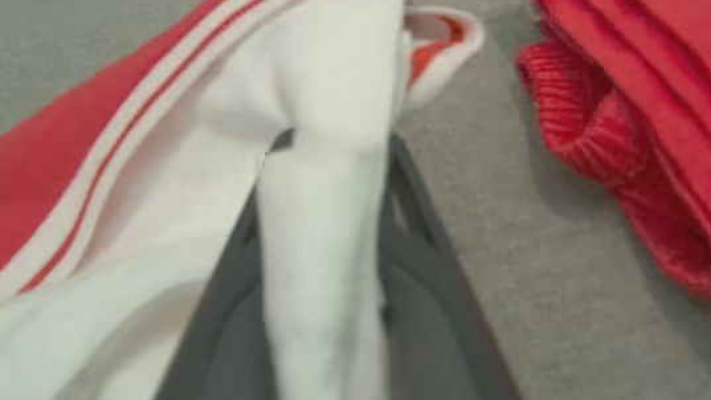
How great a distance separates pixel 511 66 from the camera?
0.218m

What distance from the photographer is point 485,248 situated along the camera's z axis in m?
0.174

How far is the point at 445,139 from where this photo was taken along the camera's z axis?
0.199m

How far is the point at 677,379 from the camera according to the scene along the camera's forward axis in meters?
0.149

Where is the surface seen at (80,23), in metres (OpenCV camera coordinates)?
(-0.120, -0.077, 0.273)

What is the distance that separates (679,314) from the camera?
15.8 cm

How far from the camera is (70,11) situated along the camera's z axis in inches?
11.18

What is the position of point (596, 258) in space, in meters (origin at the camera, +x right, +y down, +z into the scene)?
(0.061, 0.014, 0.169)

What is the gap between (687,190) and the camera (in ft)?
0.462

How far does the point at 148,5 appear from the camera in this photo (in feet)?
0.904

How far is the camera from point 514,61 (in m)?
0.219
